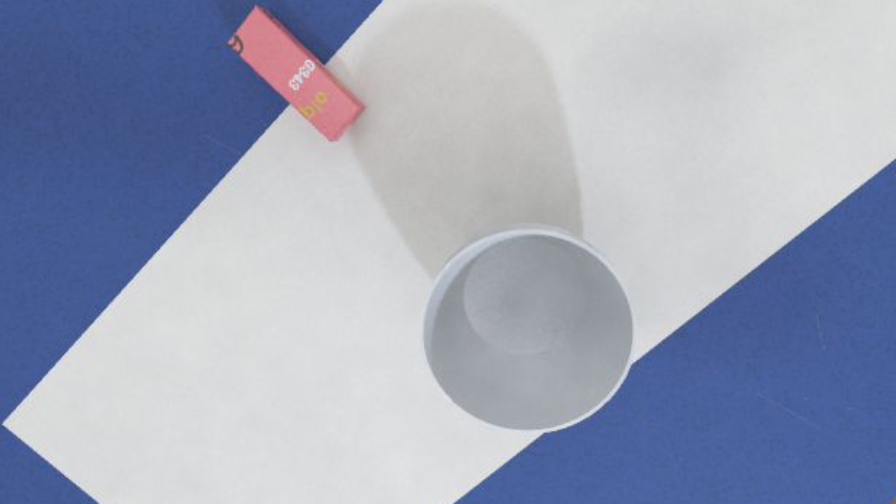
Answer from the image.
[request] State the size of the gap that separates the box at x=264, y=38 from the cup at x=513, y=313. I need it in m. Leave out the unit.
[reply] 0.08
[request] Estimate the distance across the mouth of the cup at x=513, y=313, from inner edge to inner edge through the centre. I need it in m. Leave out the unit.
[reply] 0.09
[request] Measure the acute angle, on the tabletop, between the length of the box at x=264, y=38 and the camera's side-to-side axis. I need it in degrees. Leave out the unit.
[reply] 43
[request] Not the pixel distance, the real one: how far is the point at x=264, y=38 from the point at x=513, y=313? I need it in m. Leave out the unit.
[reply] 0.18
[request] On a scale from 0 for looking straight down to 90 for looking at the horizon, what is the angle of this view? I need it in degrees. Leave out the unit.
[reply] 13
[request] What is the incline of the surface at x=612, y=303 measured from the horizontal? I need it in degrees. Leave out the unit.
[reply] 77
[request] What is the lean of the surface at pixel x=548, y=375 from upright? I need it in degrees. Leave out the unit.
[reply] 20
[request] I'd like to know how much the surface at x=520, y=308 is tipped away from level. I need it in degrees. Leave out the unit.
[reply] 0
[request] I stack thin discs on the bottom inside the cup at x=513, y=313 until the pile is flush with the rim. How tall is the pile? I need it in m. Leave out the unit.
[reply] 0.06
